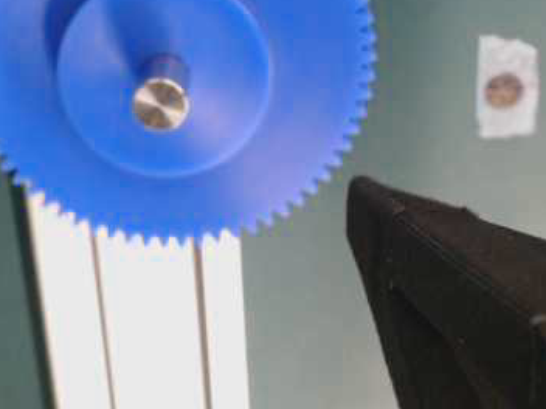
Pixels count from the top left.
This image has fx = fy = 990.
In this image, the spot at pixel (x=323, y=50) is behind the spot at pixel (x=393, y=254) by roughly 7 centimetres.
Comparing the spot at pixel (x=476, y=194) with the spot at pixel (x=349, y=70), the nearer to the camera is the spot at pixel (x=349, y=70).
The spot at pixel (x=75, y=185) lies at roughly 23 centimetres from the camera.
